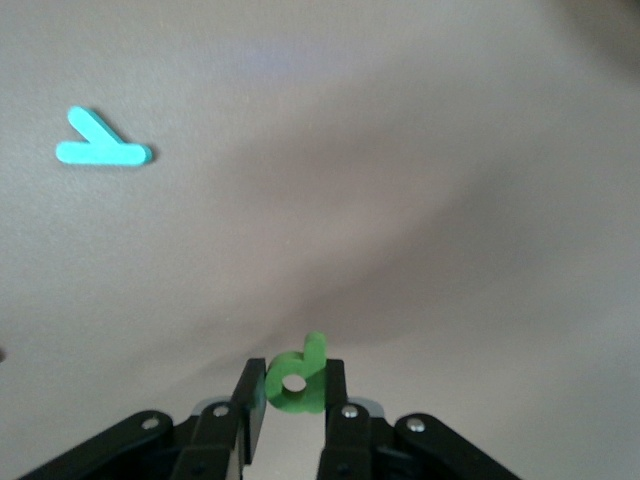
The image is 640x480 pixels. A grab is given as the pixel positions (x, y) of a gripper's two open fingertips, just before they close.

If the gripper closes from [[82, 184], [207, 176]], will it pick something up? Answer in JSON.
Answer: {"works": false, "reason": "slips"}

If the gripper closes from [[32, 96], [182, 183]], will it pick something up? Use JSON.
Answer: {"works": true}

